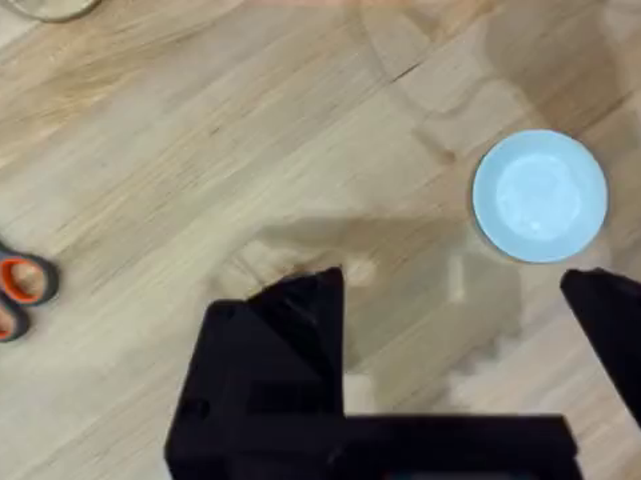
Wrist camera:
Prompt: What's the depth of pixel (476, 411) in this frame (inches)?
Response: Around 15.9 inches.

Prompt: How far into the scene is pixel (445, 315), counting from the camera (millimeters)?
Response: Around 412 millimeters.

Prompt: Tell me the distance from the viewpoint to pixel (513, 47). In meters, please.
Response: Around 0.426 meters.

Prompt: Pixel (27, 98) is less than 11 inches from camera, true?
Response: Nope.

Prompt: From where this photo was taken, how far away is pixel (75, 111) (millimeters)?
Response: Around 440 millimeters.

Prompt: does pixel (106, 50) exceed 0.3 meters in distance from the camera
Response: Yep.

